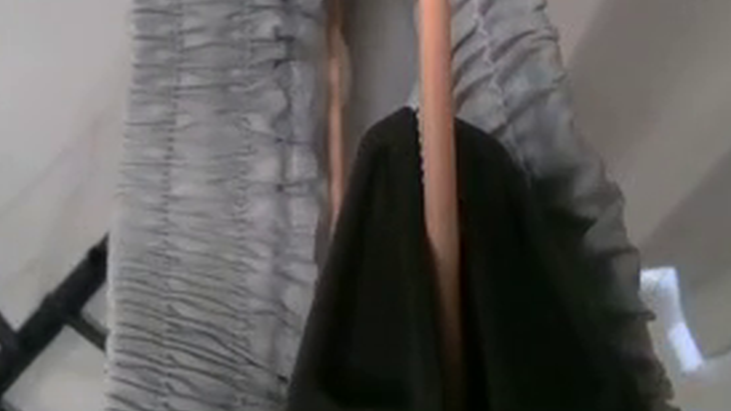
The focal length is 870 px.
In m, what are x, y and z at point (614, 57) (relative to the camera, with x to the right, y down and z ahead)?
(0.282, -0.169, 0.969)

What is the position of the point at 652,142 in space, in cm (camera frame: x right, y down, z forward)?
(35.3, -7.9, 106.1)

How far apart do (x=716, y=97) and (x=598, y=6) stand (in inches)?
6.26

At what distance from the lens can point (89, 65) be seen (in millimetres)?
1316

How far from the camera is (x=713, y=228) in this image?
1.06 metres

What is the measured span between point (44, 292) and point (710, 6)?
89.6 cm

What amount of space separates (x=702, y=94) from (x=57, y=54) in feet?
3.06

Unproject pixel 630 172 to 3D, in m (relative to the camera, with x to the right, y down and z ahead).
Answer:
(0.342, -0.045, 1.110)

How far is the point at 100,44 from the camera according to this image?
4.377ft

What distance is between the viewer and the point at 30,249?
118.4 centimetres

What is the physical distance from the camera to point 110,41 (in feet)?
4.39

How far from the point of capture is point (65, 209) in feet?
3.99

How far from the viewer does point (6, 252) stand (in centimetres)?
117.7

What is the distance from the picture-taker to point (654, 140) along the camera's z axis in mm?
1053

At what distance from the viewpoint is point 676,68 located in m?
0.95
